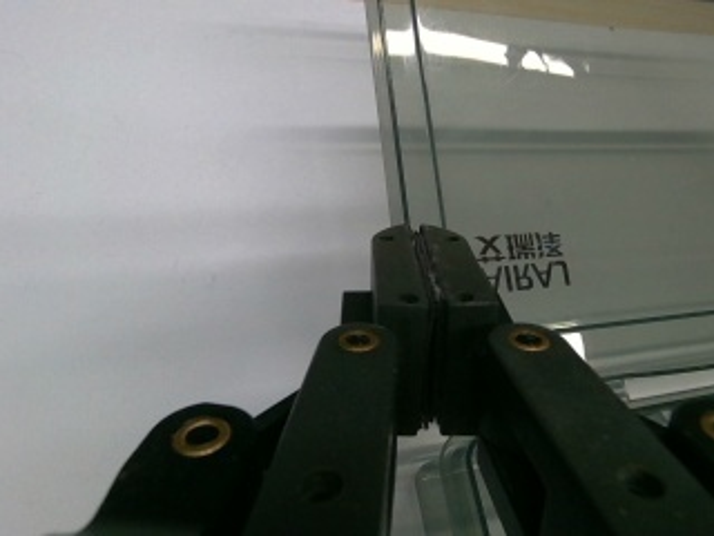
The estimated depth of the spot at pixel 114,48 from the camera is 0.177 metres.
The distance from the spot at pixel 536,54 to the spot at pixel 420,311 is 0.190 metres.
Taking depth into account, the spot at pixel 663,68 and the spot at pixel 114,48 are 0.251 metres apart.
Of the spot at pixel 188,295 and the spot at pixel 420,311, the more distant from the viewpoint is the spot at pixel 188,295.
